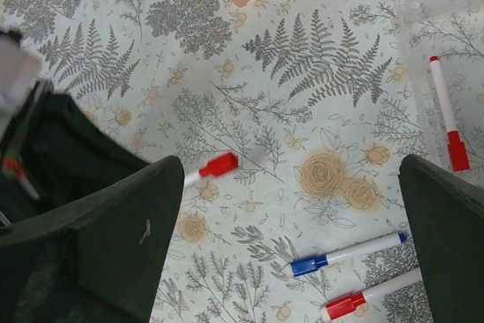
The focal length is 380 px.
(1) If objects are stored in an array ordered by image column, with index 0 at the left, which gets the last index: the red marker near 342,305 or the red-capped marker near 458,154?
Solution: the red-capped marker
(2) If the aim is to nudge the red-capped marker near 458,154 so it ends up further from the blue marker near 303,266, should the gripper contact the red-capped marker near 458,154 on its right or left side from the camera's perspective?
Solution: left
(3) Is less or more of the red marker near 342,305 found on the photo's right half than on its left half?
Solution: more
